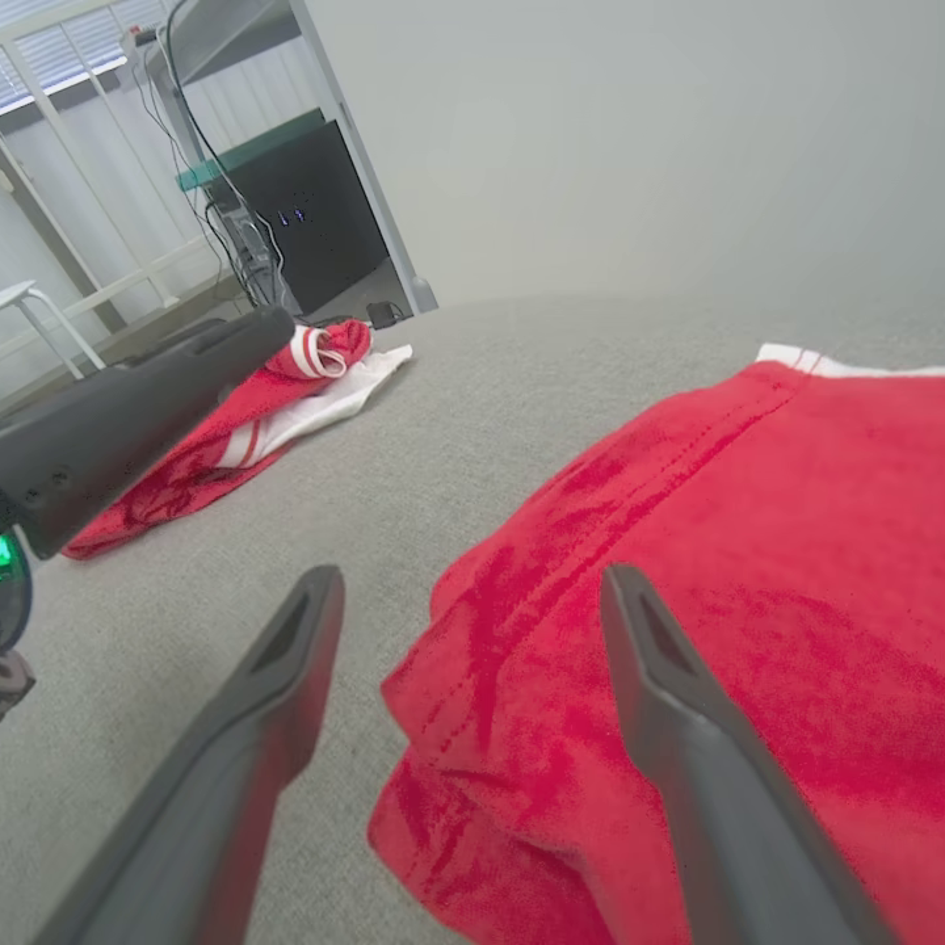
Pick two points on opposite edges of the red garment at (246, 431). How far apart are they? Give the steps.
True size: about 19.6 cm
Endpoints: (135, 536), (363, 322)
Size in pixels = sqrt((363 - 135)^2 + (536 - 322)^2) = 313 px
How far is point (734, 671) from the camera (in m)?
0.10
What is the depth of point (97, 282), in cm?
274.6
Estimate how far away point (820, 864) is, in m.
0.06
